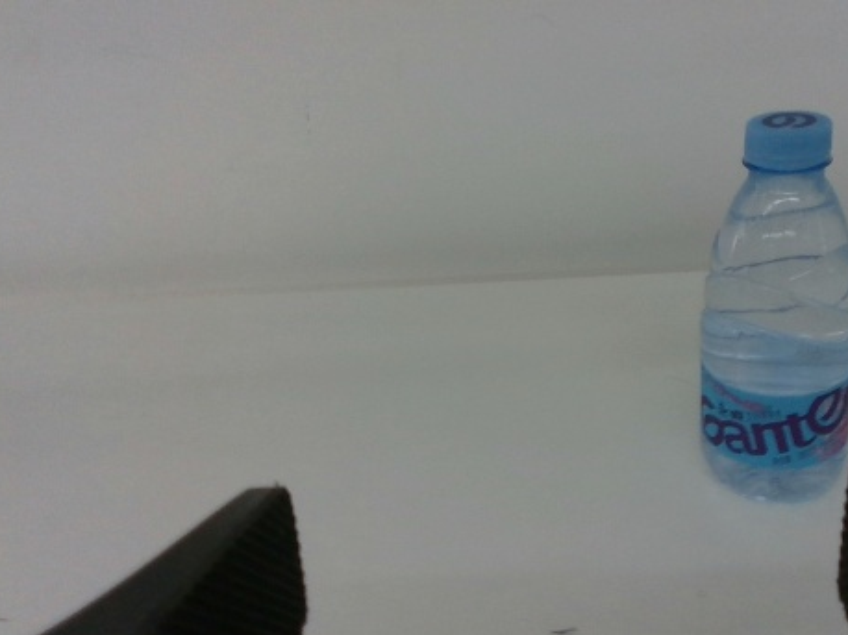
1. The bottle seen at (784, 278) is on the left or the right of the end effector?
right
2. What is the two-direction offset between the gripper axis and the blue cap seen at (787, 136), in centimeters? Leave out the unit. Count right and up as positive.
(+8.3, +3.5)
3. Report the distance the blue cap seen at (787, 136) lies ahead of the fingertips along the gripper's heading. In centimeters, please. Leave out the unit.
21.4
